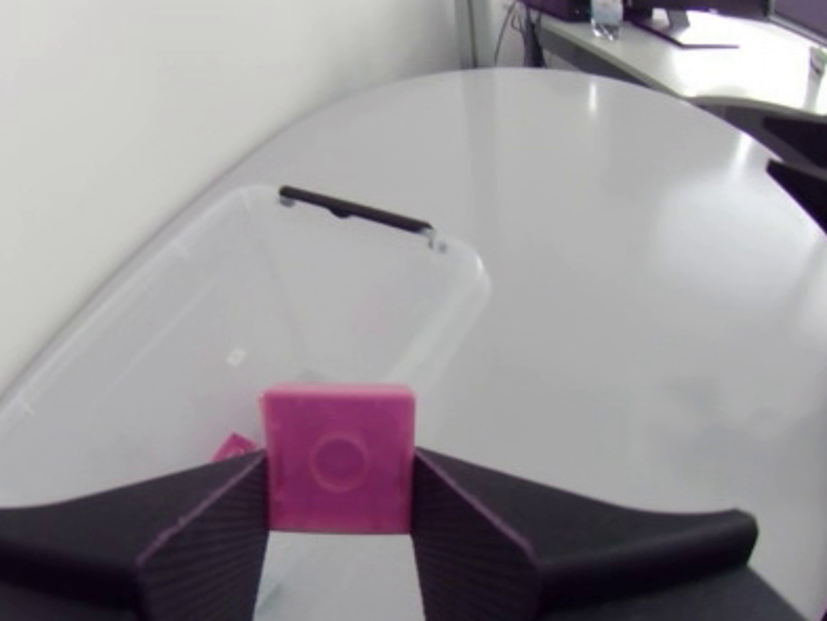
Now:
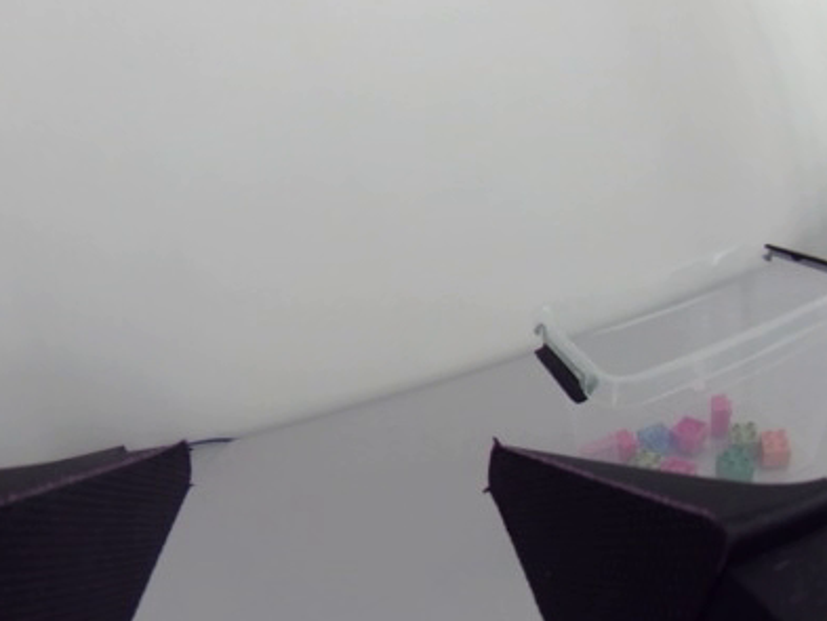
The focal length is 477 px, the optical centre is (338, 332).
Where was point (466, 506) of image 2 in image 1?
hidden
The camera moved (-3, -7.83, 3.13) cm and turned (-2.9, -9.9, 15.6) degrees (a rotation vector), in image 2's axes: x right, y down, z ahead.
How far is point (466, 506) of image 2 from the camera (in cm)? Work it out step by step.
Same point in image 1: hidden, so can't triangulate
Estimated depth ≈ 45.3 cm
